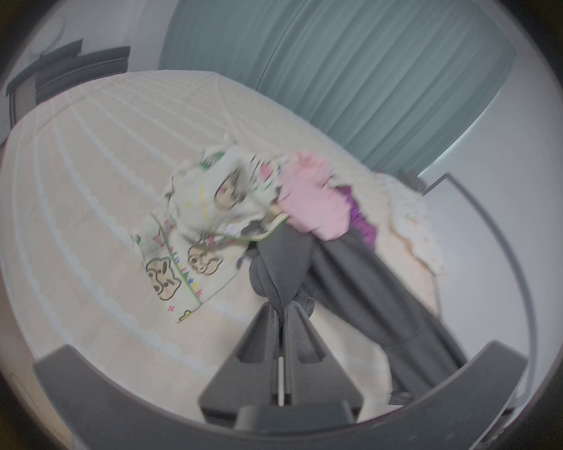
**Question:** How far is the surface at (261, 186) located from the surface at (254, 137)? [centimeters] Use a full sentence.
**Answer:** The Euclidean distance from the surface at (261, 186) to the surface at (254, 137) measures 33.8 centimeters.

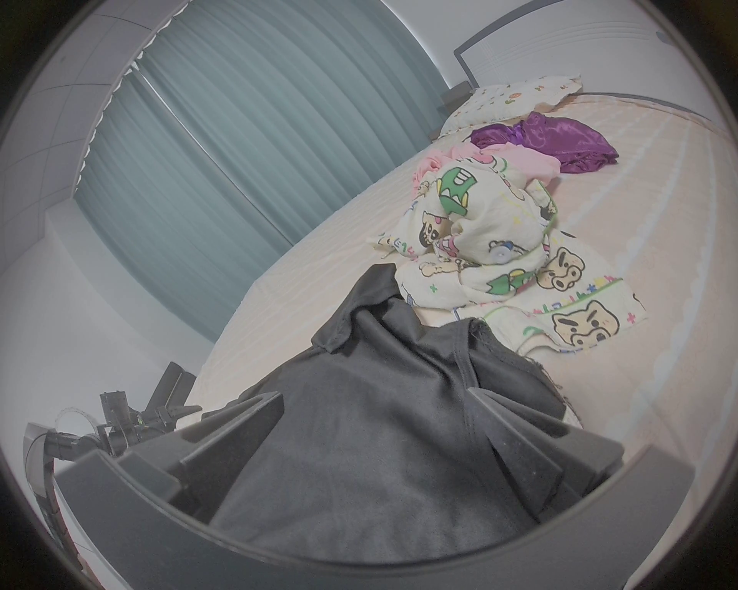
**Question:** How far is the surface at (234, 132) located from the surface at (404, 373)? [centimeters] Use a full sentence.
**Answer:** The Euclidean distance from the surface at (234, 132) to the surface at (404, 373) measures 175.4 centimeters.

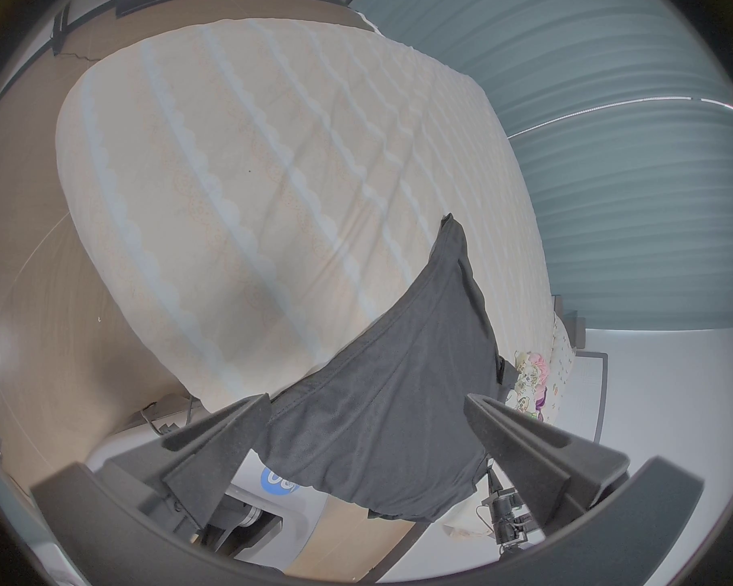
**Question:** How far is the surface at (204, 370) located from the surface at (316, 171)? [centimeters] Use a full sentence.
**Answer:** The Euclidean distance from the surface at (204, 370) to the surface at (316, 171) measures 21.6 centimeters.

